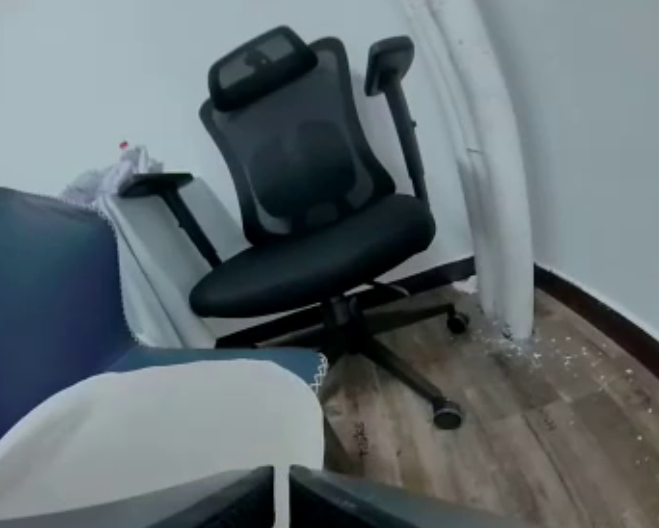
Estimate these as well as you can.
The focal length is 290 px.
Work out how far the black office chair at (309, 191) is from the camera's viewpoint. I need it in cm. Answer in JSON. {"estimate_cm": 90.4}
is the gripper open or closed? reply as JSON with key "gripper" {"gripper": "closed"}
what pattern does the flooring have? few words wood-grain planks
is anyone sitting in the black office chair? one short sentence No, the black office chair is empty.
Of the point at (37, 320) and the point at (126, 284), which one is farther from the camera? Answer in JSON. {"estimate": "point at (126, 284)"}
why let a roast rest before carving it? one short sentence Resting helps the meat hold on to its juices when it's cut.
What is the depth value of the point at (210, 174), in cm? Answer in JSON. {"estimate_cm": 104.2}
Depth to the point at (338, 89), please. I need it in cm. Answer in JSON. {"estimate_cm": 85.7}
